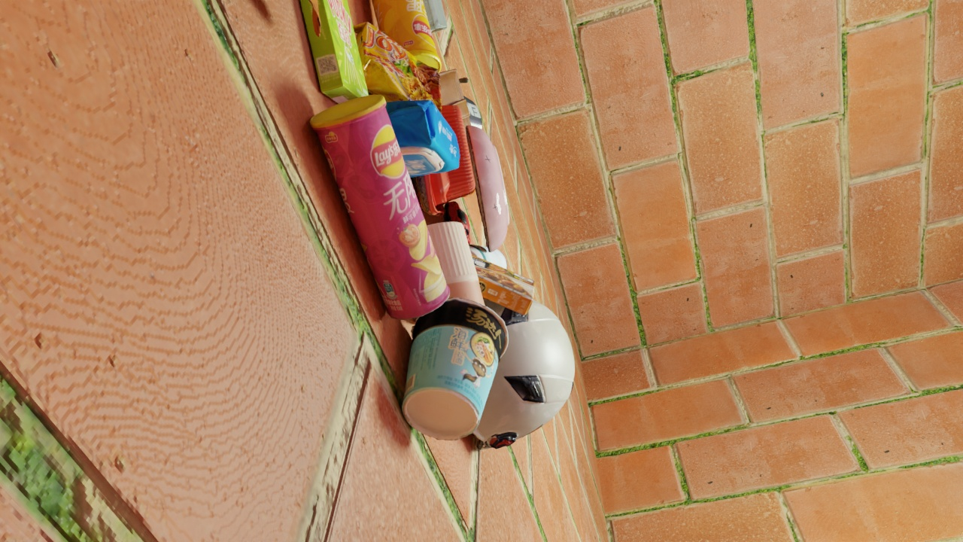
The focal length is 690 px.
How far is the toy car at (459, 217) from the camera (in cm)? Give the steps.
Edge pixels: (445, 203), (468, 243)
Real size ≈ 7.7 cm
Size in the image = √((468 − 445)² + (243 − 203)²) = 46 px
Distance = focal length × real size / size in the image = 690 × 7.7 / 46 = 115.5 cm
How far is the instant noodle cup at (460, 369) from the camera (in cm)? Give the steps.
Edge pixels: (453, 298), (453, 440)
Real size ≈ 14.8 cm
Size in the image = 440 − 298 = 142 px
Distance = focal length × real size / size in the image = 690 × 14.8 / 142 = 71.9 cm
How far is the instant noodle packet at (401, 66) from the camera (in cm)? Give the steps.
Edge pixels: (357, 45), (440, 104)
Real size ≈ 12.1 cm
Size in the image = √((440 − 357)² + (104 − 45)²) = 102 px
Distance = focal length × real size / size in the image = 690 × 12.1 / 102 = 81.9 cm
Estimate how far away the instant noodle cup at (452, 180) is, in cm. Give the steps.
Edge pixels: (441, 107), (456, 199)
Real size ≈ 13.2 cm
Size in the image = √((456 − 441)² + (199 − 107)²) = 93 px
Distance = focal length × real size / size in the image = 690 × 13.2 / 93 = 97.9 cm
